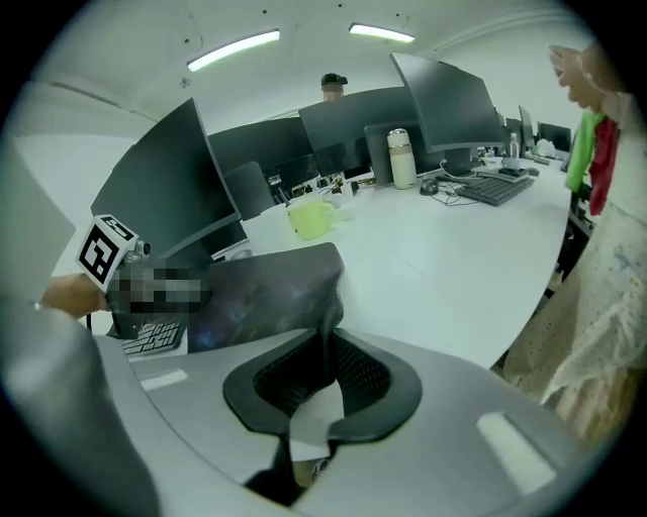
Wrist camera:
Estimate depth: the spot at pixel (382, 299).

17.0 cm

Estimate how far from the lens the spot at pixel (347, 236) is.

32.6 cm

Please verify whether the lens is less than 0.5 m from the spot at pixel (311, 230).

yes

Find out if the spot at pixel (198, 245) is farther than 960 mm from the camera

no

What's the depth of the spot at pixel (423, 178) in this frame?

56.3 cm

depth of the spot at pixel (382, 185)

56.7 cm

